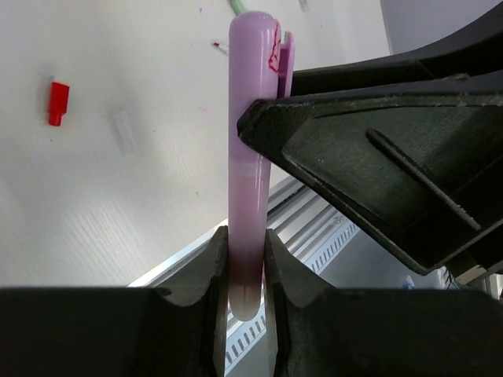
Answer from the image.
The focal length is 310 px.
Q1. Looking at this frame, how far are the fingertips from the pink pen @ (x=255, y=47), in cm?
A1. The straight-line distance between the gripper tips and the pink pen @ (x=255, y=47) is 9.0 cm.

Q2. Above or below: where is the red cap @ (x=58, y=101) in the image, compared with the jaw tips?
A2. The red cap @ (x=58, y=101) appears above the jaw tips in the image.

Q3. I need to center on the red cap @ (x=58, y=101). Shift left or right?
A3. Compared with the jaws, the red cap @ (x=58, y=101) is off to the left.

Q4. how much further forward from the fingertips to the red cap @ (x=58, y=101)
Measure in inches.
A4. In the gripper's forward direction, the gap from the tips to the red cap @ (x=58, y=101) measures 5.1 in.

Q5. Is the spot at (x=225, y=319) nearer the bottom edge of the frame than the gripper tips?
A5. Yes.

